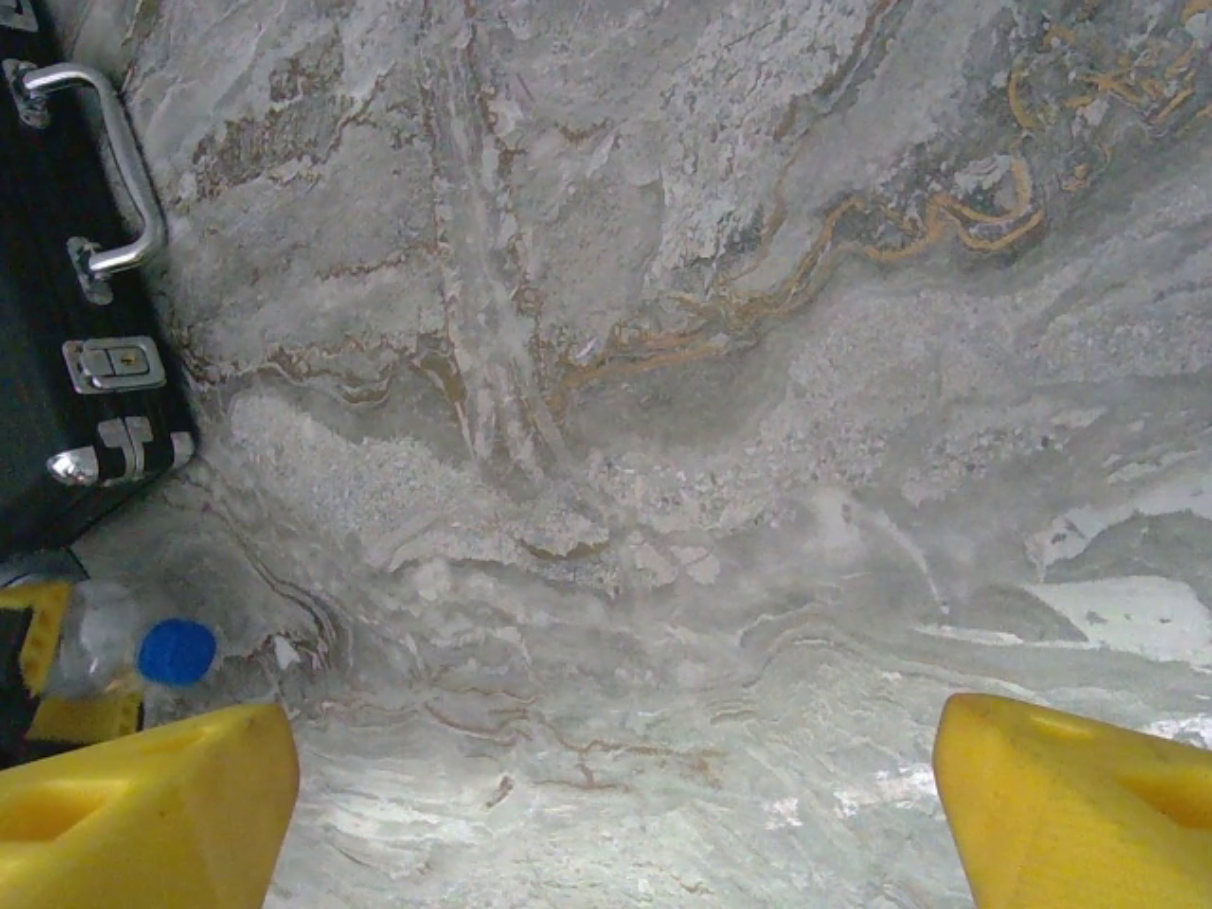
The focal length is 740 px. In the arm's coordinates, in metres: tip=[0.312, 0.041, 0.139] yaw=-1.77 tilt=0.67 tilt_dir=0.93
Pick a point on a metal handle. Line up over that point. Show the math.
Metal handle: pixel (57, 76)
Spot straight below the gripper: (888, 519)
Error right in the picture ≈ -0.392 m
Error up in the picture ≈ 0.177 m
Picture right, in the arm's axes = (cos(yaw), sin(yaw)) = (cos(-1.77), sin(-1.77)) = (-0.198, -0.980)
Picture up, in the arm's axes = (-sin(yaw), cos(yaw)) = (0.980, -0.198)
Move = error right × picture right + error up × picture up = -0.392 × (-0.198, -0.980) + 0.177 × (0.980, -0.198) = (0.251, 0.349) m
Target = tip + move = (0.312, 0.041) + (0.251, 0.349) = (0.563, 0.390) m
Length of the move = √(0.251² + 0.349²) = 0.430 m
Lined up before moving (within 0.02 m)? 0.430 ≥ 0.02, so no
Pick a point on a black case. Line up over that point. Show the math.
Black case: pixel (95, 411)
Spot straight below the gripper: (888, 519)
Error right in the picture ≈ -0.347 m
Error up in the picture ≈ 0.017 m
Picture right, in the arm's axes = (cos(yaw), sin(yaw)) = (cos(-1.77), sin(-1.77)) = (-0.198, -0.980)
Picture up, in the arm's axes = (-sin(yaw), cos(yaw)) = (0.980, -0.198)
Move = error right × picture right + error up × picture up = -0.347 × (-0.198, -0.980) + 0.017 × (0.980, -0.198) = (0.085, 0.337) m
Target = tip + move = (0.312, 0.041) + (0.085, 0.337) = (0.397, 0.378) m
Length of the move = √(0.085² + 0.337²) = 0.348 m
Lined up before moving (within 0.02 m)? 0.348 ≥ 0.02, so no
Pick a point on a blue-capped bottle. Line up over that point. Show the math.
Blue-capped bottle: pixel (124, 642)
Spot straight below the gripper: (888, 519)
Error right in the picture ≈ -0.368 m
Error up in the picture ≈ -0.107 m
Picture right, in the arm's axes = (cos(yaw), sin(yaw)) = (cos(-1.77), sin(-1.77)) = (-0.198, -0.980)
Picture up, in the arm's axes = (-sin(yaw), cos(yaw)) = (0.980, -0.198)
Move = error right × picture right + error up × picture up = -0.368 × (-0.198, -0.980) + (-0.107) × (0.980, -0.198) = (-0.032, 0.382) m
Target = tip + move = (0.312, 0.041) + (-0.032, 0.382) = (0.280, 0.423) m
Length of the move = √((-0.032)² + 0.382²) = 0.383 m
Lined up before moving (within 0.02 m)? 0.383 ≥ 0.02, so no
